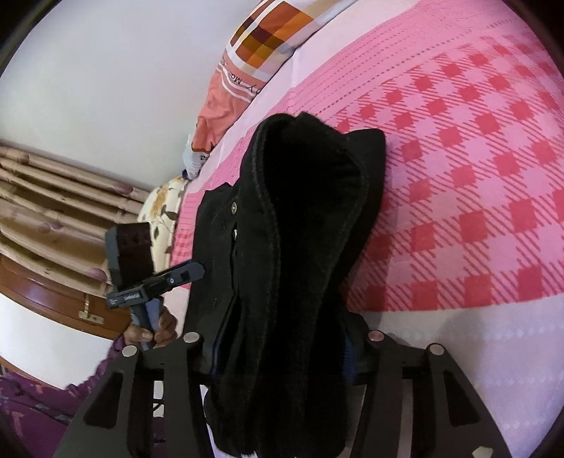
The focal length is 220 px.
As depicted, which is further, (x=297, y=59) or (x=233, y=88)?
(x=233, y=88)

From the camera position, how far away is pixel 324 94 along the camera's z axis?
0.190 meters

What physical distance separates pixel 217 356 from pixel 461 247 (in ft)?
0.351

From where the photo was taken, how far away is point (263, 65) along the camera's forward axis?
1.153ft

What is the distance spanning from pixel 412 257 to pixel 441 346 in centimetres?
4.4

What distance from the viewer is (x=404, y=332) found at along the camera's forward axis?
81 mm

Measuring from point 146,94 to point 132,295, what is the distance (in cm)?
76.2

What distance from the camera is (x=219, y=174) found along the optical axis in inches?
17.96

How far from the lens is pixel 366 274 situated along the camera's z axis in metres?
0.108

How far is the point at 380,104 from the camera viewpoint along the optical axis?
0.411 feet

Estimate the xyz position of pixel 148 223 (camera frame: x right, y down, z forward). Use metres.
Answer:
(-0.202, -0.023, 0.285)

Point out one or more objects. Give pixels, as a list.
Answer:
- folded pants (300, 246)

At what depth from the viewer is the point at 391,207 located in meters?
0.105

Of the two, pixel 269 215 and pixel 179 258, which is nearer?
pixel 269 215

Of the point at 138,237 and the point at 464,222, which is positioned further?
the point at 138,237

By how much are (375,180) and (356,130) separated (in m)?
0.057

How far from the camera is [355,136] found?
0.424 feet

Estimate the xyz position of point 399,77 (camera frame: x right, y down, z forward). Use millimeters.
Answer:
(89, -122, 111)
